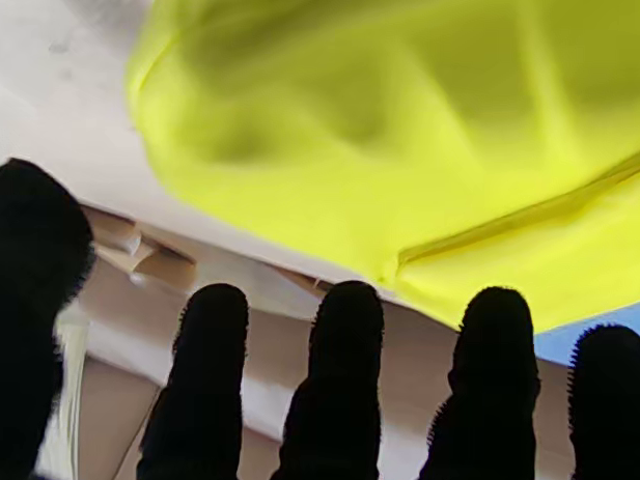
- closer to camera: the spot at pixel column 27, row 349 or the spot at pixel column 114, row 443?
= spot at pixel column 27, row 349
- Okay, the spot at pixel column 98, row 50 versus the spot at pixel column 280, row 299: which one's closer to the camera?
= spot at pixel column 98, row 50
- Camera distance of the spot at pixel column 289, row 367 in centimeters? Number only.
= 65.9
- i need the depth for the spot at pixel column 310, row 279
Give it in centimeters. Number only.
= 70.7
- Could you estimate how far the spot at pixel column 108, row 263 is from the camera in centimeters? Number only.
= 92.1
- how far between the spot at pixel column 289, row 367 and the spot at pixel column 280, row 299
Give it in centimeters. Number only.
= 9.3
